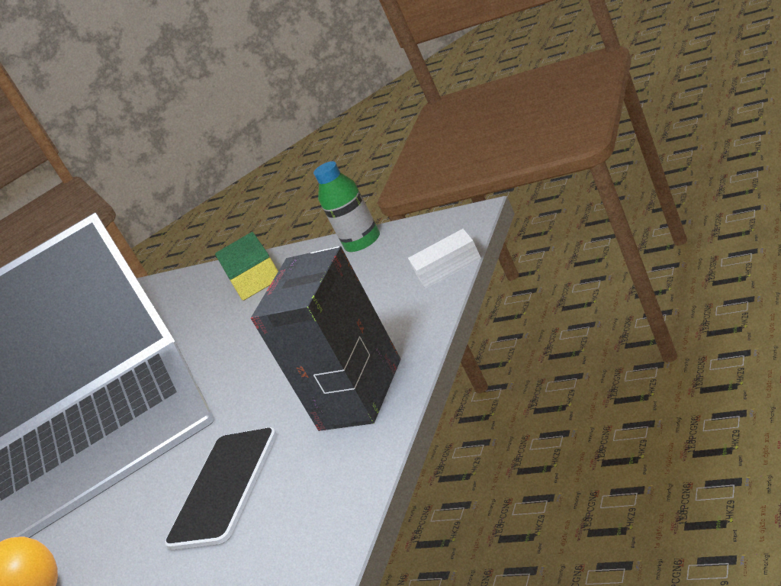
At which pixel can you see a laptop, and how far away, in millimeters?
(82, 379), 1368 millimeters

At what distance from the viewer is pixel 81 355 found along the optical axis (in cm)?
137.3

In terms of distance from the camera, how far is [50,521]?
118.1cm

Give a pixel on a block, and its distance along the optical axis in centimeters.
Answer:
(445, 258), 124.6 centimeters

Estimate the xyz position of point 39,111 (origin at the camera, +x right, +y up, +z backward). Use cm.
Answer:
(-106.1, 55.0, -339.1)

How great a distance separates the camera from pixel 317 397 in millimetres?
1086

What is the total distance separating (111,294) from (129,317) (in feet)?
0.118

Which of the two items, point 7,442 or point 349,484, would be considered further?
point 7,442

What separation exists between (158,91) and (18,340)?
229.0 centimetres

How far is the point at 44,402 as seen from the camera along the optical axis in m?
1.361

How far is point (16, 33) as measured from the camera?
10.820 feet

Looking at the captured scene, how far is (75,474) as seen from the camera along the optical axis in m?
1.222

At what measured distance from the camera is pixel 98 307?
4.538 ft

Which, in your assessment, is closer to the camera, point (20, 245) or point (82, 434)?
point (82, 434)

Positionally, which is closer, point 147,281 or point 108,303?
point 108,303

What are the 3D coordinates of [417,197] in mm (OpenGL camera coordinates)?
(48, 169, -1979)

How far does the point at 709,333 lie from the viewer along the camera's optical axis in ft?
6.823

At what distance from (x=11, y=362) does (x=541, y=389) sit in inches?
43.13

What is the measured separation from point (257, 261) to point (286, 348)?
36.6 cm
